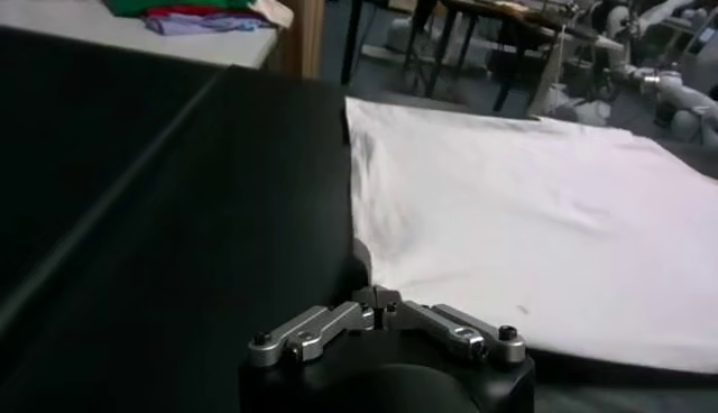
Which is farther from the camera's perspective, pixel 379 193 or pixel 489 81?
pixel 489 81

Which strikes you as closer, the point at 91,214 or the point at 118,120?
the point at 91,214

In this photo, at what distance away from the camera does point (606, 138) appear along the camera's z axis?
63.4 cm

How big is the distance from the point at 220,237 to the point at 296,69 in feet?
2.77

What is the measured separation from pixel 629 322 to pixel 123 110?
1.932 ft

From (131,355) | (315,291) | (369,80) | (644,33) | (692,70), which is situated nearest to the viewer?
(131,355)

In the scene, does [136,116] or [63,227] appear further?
[136,116]

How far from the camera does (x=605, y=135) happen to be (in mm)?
646

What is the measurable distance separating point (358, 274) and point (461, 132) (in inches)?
13.16

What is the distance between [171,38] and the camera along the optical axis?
0.68 metres

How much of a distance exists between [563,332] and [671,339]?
0.10 meters

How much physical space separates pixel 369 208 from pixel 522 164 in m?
0.26

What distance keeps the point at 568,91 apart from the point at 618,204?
2.62m

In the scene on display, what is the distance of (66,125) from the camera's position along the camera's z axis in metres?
0.41

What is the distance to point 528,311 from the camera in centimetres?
30.5

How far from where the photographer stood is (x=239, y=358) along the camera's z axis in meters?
0.24

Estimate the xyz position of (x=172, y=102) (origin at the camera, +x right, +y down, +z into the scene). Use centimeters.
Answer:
(-24.9, -14.0, 48.7)

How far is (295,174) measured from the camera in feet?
1.35

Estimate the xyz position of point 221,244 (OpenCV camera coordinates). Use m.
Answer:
(-0.119, 0.031, 0.318)

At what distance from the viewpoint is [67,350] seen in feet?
0.75

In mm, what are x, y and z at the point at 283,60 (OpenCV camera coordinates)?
(-228, -440, 1093)

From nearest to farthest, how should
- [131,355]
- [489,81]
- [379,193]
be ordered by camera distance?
[131,355] → [379,193] → [489,81]

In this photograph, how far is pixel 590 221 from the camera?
1.429 ft
